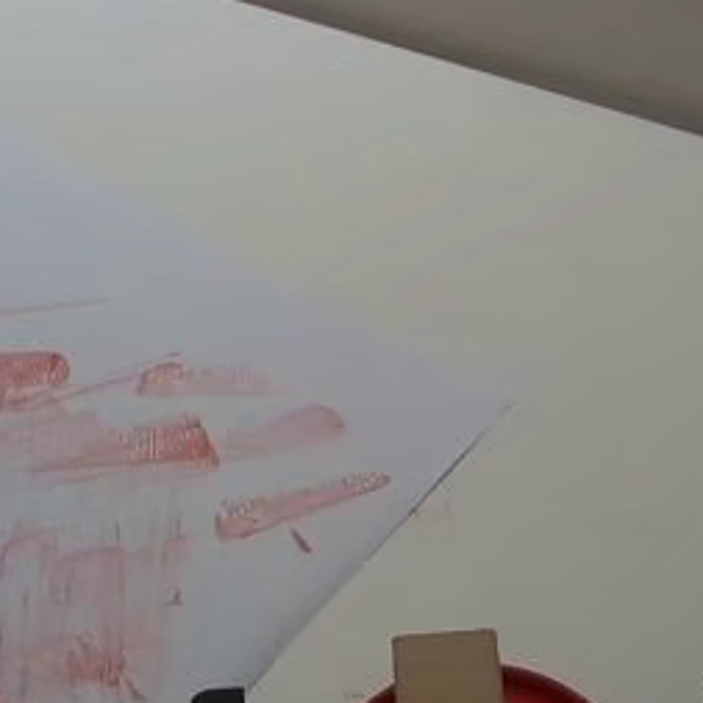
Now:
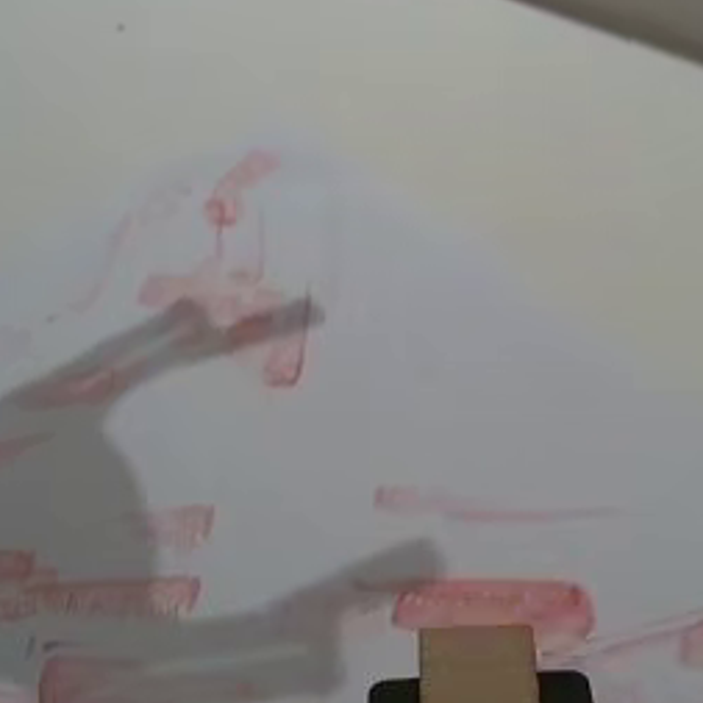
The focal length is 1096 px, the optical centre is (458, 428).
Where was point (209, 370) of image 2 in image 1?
out of view
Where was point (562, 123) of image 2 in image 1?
[72, 31]
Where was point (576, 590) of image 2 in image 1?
[56, 355]
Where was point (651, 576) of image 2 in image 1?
[117, 339]
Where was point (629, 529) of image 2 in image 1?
[102, 309]
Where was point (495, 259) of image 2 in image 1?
[5, 132]
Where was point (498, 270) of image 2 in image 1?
[6, 140]
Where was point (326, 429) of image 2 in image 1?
out of view
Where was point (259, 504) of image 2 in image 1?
out of view
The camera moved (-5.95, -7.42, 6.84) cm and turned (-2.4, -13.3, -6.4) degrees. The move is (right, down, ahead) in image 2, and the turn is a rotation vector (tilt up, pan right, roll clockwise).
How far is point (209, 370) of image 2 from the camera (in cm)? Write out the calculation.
Match in image 1: out of view, so can't triangulate
Depth by eye: about 27.8 cm
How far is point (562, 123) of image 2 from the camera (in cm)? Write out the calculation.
Match in image 1: (72, 31)
Lens distortion: small
Corrected for the turn = (72, 31) rotated by (2.4, 13.3, 6.4) degrees = (383, -27)
Shift in x = 383 - 562 = -179 px
Pixels from centre = 383 - 458 = -75 px
Depth = (focal length * move right - pixels from centre * move ahead) / shift = (1096 * (-5.95) - (-75) * 6.84) / (-179) = (-6521.2 - (-513)) / (-179) = -6008.2 / (-179) = 33.6 cm
